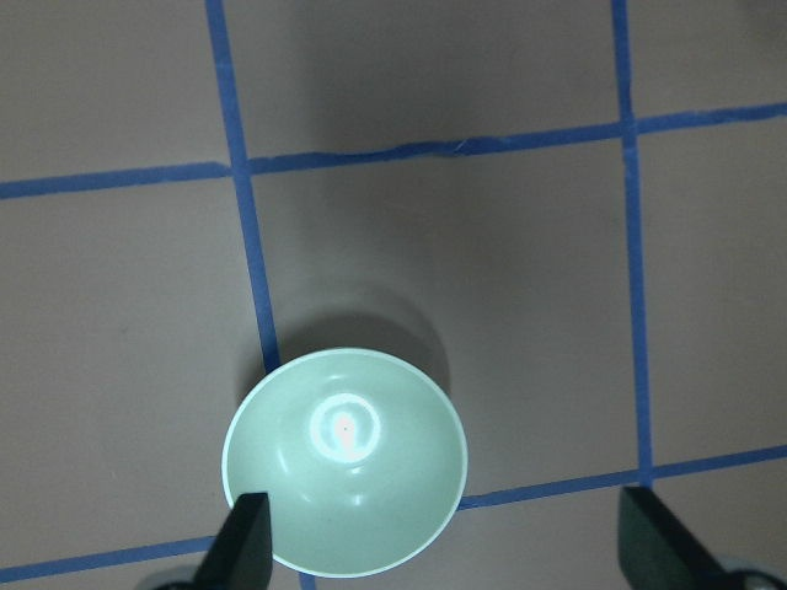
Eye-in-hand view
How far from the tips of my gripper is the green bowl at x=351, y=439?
roughly 203 mm

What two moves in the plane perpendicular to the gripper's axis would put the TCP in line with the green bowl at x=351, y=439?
43 mm left / 54 mm down

